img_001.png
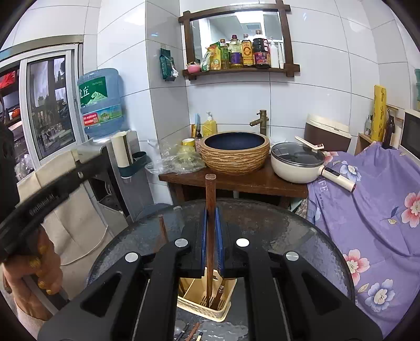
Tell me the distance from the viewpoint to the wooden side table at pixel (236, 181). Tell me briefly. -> 77.4 centimeters, roughly.
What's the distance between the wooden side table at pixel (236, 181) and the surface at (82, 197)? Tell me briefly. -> About 101.4 centimeters.
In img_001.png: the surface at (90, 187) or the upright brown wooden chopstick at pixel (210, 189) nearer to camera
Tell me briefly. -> The upright brown wooden chopstick at pixel (210, 189), it seems.
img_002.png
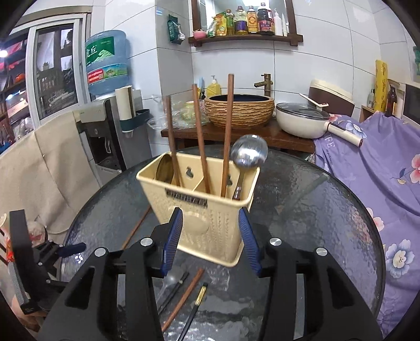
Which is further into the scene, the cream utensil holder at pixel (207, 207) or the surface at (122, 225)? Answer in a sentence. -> The surface at (122, 225) is further.
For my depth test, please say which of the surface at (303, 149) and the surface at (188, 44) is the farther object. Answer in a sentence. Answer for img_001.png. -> The surface at (188, 44) is farther.
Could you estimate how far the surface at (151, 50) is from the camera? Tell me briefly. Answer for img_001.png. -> About 67.5 centimeters.
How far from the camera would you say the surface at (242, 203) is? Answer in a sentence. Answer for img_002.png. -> The depth is 14.3 centimeters.
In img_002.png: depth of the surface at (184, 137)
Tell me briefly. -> Maybe 83.9 centimeters.
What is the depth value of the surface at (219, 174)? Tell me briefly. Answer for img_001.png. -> Depth: 84.7 centimeters.
